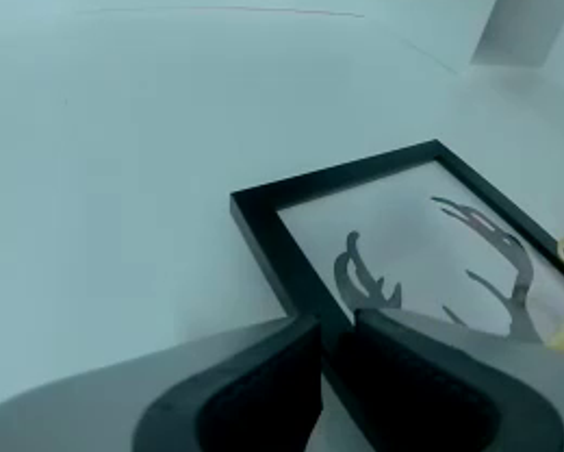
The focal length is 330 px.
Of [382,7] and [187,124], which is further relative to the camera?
[382,7]

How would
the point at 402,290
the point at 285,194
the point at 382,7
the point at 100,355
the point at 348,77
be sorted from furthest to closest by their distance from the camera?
the point at 382,7 → the point at 348,77 → the point at 285,194 → the point at 402,290 → the point at 100,355

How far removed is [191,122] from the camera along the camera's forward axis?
0.644 ft

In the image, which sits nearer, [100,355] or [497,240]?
[100,355]

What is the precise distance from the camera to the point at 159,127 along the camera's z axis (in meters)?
0.190

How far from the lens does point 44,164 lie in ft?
0.519

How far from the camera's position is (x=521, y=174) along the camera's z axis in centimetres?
20.6

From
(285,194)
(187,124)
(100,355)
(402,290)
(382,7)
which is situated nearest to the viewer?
(100,355)

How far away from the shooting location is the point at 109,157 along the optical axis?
0.168 metres

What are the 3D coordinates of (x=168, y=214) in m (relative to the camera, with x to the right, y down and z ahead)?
(-0.052, -0.004, 0.150)

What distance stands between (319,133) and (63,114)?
0.550 ft

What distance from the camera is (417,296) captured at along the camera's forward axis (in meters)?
0.128

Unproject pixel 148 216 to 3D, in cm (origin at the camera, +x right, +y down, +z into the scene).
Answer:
(-6.0, -0.3, 14.7)

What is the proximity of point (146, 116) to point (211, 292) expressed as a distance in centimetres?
12.9

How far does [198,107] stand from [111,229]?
107 mm

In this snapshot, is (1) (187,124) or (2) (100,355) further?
(1) (187,124)

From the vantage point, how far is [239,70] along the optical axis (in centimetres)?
25.4

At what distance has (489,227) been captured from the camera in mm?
160

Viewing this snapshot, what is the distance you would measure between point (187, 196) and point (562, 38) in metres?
0.652

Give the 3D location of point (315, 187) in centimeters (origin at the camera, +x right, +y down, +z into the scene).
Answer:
(1.6, -1.8, 15.9)

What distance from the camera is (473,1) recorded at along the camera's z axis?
293 millimetres

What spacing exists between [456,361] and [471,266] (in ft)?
0.288

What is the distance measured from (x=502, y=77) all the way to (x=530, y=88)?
4.9cm
